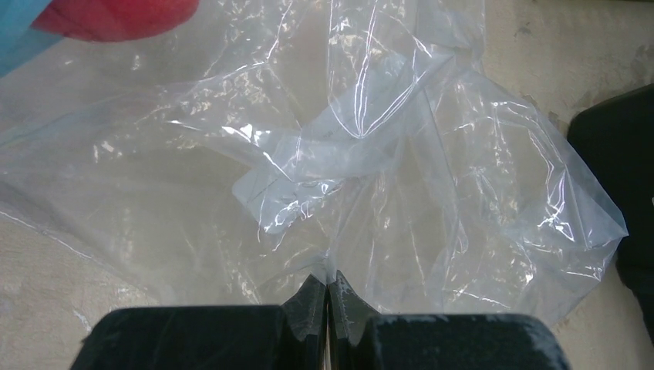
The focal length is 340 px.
Operator: Range to the spot at pixel (210, 295)? Give it in centimetres.
Robot: 19.6 centimetres
Operator: Tell me the distance from the viewpoint to the spot at pixel (154, 154). Give it in centimetres.
Robot: 19.4 centimetres
Operator: Estimate how far the spot at pixel (210, 295) lies from the spot at pixel (199, 31) in the physical scene. Give it in centimetres.
Robot: 15.9 centimetres
Operator: Camera-wise, the spot at pixel (500, 204) or the spot at pixel (45, 156), which is closer?
Robot: The spot at pixel (45, 156)
Operator: Please tell me the depth of the spot at pixel (199, 31) as seen from the camera. Give it in centimetres.
Robot: 20.2 centimetres
Operator: How far is the spot at pixel (234, 235) from where the picture was taken? Give it in centimetres.
Robot: 20.0 centimetres
Operator: What's the spatial distance between the spot at pixel (234, 235) and the spot at pixel (500, 204)? Give it in centimetres.
Robot: 19.0 centimetres
